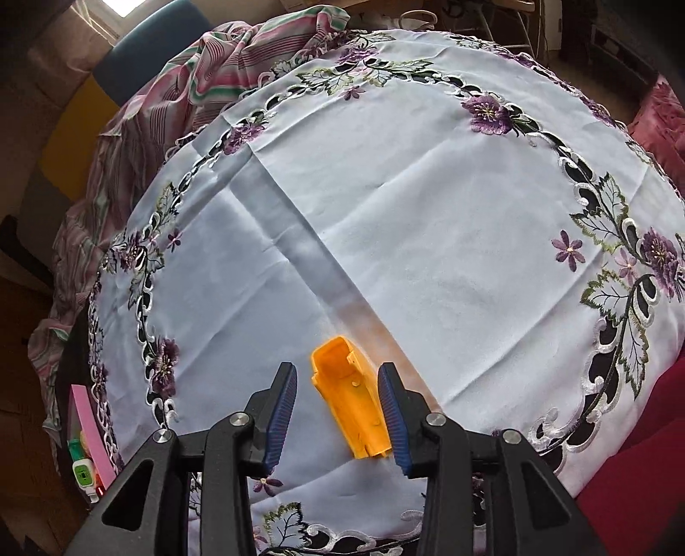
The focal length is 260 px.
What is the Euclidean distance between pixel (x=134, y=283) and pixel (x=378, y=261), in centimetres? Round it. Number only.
31
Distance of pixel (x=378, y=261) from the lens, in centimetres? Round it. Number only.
17
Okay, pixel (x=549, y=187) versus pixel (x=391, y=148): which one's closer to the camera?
pixel (x=549, y=187)
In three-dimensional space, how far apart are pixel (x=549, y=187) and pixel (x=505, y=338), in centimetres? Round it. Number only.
13
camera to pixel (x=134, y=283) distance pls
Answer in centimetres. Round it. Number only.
27
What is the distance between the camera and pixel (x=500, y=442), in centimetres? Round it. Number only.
6
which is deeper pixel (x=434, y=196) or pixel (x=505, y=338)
pixel (x=434, y=196)
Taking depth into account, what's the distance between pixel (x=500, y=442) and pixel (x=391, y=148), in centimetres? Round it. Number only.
21
